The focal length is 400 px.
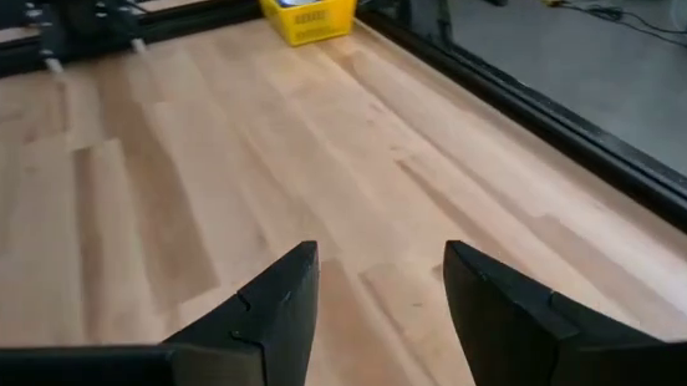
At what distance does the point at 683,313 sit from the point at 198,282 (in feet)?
1.053

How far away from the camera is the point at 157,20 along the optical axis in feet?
1.959

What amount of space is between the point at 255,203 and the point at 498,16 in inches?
111.76

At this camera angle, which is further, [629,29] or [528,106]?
[629,29]

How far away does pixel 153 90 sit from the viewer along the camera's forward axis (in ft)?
1.585

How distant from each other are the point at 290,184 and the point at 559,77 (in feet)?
7.128

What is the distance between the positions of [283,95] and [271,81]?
3.5 cm

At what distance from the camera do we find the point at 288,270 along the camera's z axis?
0.282ft

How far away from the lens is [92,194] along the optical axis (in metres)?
0.356

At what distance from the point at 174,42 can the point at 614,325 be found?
63.4 centimetres

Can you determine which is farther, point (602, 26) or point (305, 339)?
point (602, 26)

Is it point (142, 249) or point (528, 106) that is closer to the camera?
point (142, 249)

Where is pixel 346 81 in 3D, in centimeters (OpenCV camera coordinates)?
(0.4, -13.2, 47.7)

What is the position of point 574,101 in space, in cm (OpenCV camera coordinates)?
(112.3, -44.5, 192.3)

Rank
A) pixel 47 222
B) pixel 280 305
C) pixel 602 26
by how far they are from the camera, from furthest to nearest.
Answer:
1. pixel 602 26
2. pixel 47 222
3. pixel 280 305

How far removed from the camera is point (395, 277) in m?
0.282

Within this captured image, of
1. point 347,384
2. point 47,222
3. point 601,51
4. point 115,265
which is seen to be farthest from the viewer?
point 601,51

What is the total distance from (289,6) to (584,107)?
1821 mm

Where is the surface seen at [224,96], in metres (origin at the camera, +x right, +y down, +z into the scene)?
(-0.137, -0.111, 0.465)

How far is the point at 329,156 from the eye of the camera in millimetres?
380

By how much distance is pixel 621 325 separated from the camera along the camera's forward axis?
0.062 m

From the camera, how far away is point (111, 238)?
12.58 inches

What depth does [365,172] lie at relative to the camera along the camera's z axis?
0.362 m
